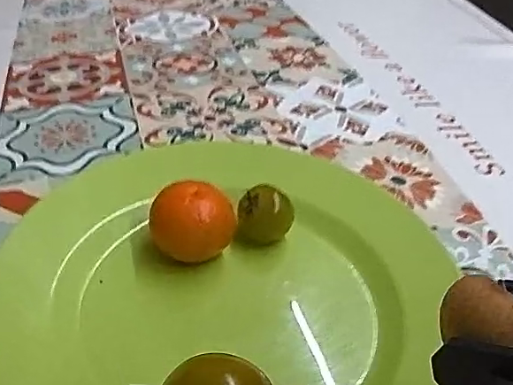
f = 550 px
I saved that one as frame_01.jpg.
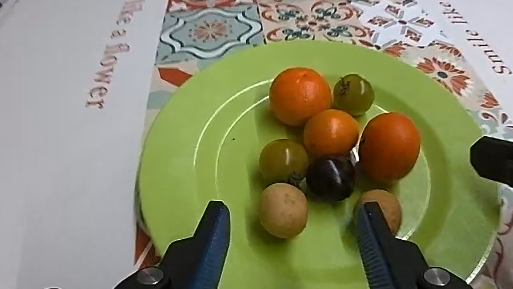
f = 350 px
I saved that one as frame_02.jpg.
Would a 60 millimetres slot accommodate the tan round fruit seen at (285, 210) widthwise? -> yes
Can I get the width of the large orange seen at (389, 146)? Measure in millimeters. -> 32 millimetres
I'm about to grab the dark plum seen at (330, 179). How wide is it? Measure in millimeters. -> 27 millimetres
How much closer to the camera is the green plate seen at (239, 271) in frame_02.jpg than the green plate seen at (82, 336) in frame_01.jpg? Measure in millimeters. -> 69 millimetres
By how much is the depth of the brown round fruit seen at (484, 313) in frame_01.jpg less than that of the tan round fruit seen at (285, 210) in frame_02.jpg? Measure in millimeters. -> 29 millimetres
